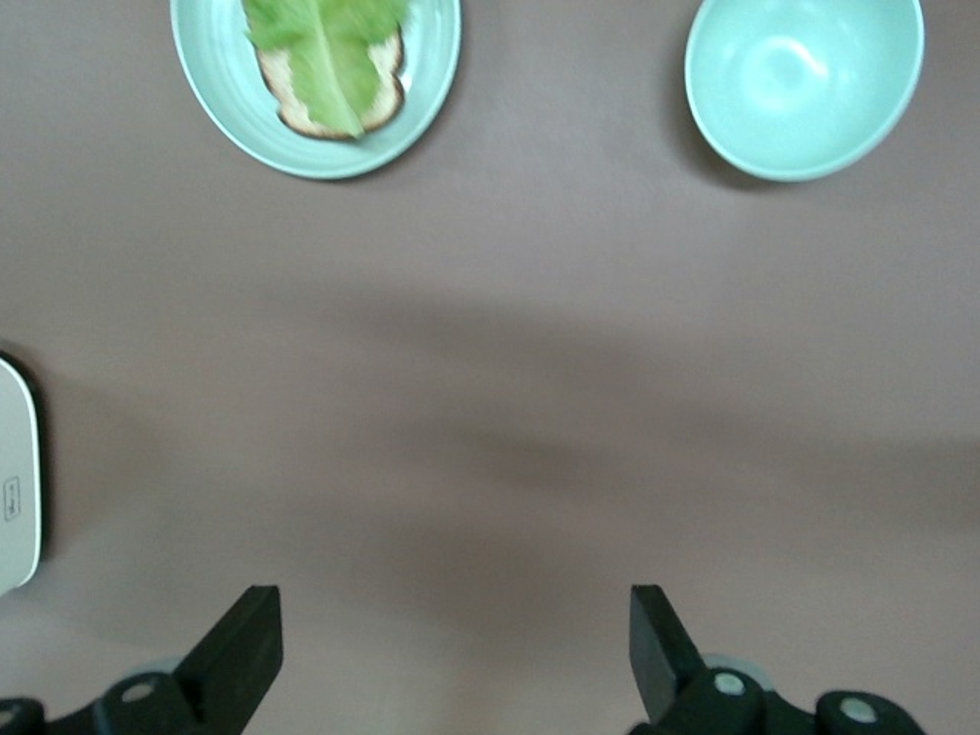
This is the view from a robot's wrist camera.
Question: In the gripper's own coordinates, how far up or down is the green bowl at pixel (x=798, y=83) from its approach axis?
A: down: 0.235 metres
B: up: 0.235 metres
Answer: B

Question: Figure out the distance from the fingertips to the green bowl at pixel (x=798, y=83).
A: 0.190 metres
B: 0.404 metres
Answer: B

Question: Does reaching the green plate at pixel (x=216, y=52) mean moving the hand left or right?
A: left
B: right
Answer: A

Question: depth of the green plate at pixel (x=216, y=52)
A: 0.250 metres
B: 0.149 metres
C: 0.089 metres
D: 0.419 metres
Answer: D

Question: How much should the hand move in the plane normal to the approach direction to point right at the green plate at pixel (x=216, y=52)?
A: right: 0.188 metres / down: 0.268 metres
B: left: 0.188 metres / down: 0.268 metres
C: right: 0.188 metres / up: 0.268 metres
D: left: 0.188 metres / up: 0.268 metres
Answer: D

